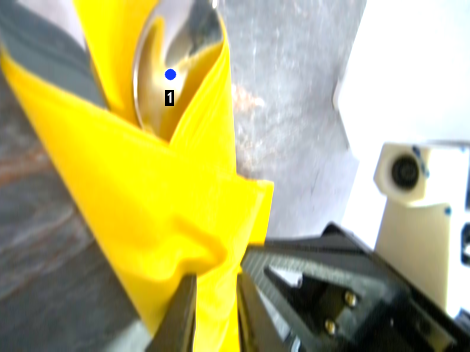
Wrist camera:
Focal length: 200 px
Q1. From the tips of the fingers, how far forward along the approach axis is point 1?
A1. Along the gripper's pointing direction, point 1 lies ahead of the fingertips by 1.6cm.

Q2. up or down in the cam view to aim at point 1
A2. Seen from the hand camera, aiming at point 1 calls for a shift up.

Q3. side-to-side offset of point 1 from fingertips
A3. The left-right offset of point 1 with respect to the end effector is 1.3cm to the left.

